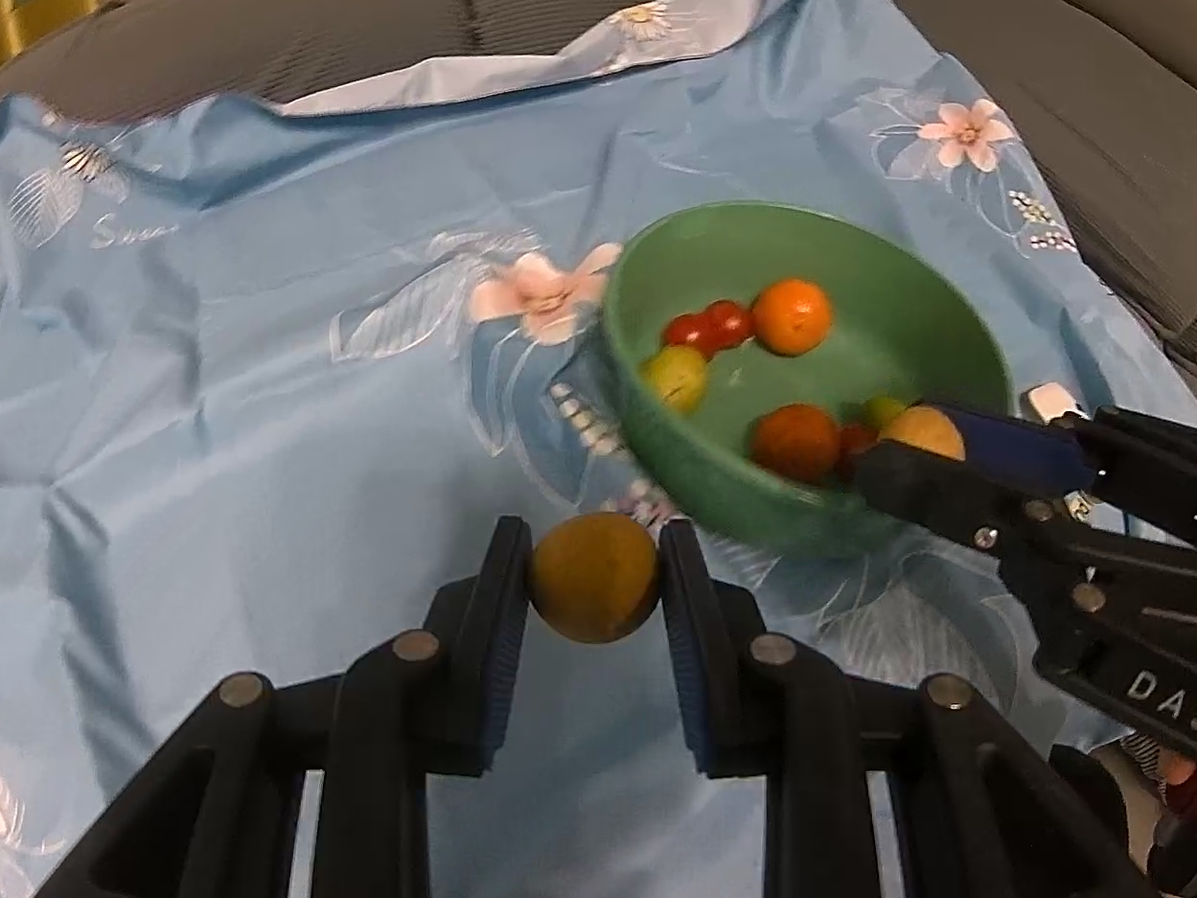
If I flick the light blue cloth at 262,365 sideways toward whichever left-or-right border of the image is closest, does it go left or right? -> left
After a quarter turn to the left, which edge would the green bowl at 906,335 be closer to, the bottom or top? -> top
Someone directly behind the camera, looking where it looks, wants to face the light blue cloth at 262,365. Should they turn left or right? -> left
